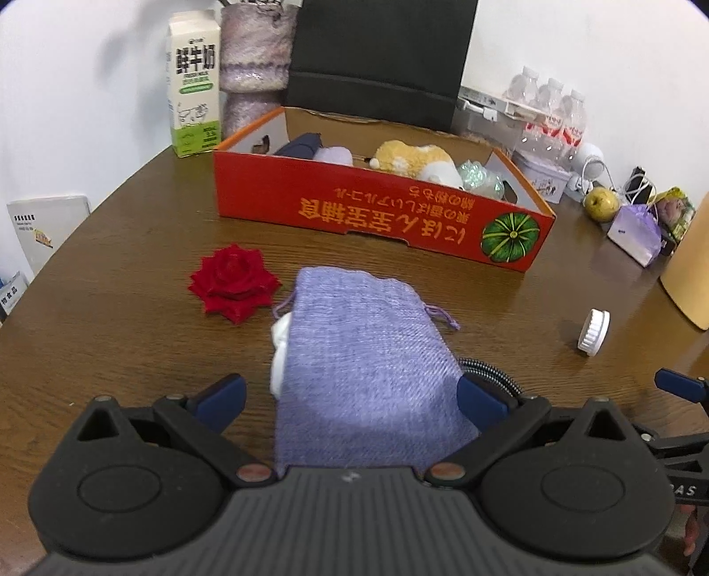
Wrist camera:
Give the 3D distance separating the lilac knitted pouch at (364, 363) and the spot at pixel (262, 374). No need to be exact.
approximately 72mm
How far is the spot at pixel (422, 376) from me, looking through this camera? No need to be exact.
approximately 148mm
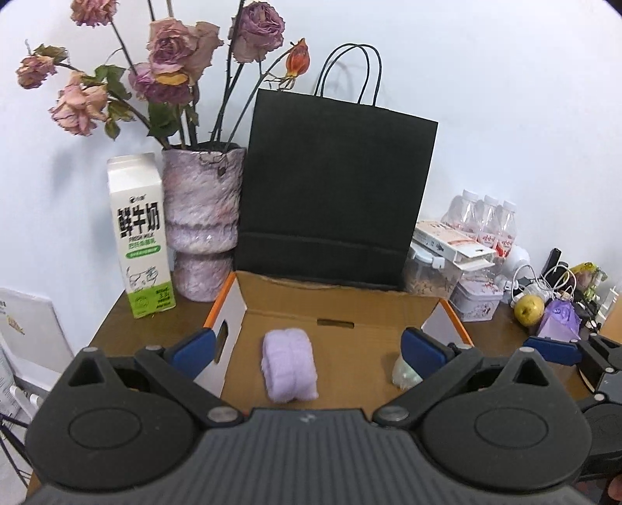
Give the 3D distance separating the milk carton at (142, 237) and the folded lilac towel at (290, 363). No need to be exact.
approximately 251mm
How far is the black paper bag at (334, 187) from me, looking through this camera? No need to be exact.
approximately 386mm
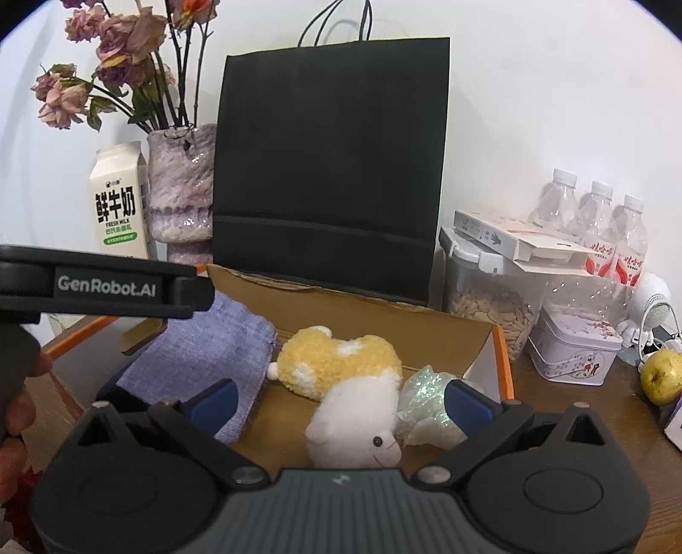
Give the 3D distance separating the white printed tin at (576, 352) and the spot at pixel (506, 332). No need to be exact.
approximately 87mm
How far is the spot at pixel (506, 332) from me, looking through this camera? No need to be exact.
approximately 303mm
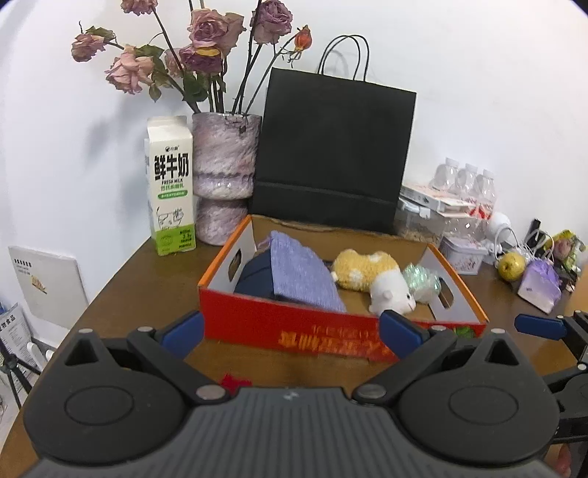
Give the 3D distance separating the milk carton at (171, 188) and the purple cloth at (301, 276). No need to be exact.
approximately 252mm
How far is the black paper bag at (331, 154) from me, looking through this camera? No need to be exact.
approximately 438mm
